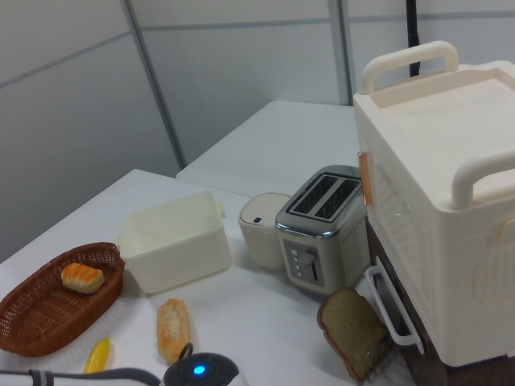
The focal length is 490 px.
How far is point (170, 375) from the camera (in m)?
0.470
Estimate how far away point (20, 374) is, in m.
0.499
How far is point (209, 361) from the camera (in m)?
0.486
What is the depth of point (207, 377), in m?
0.462
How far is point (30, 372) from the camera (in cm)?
51.0
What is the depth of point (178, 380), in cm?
46.1
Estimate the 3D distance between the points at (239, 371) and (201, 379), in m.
0.044
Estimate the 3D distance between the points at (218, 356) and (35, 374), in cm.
19.4
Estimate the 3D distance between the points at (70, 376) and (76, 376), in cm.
1.1
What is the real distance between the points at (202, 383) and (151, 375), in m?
0.136
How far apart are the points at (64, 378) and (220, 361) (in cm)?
17.5
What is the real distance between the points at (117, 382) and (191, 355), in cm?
9.6
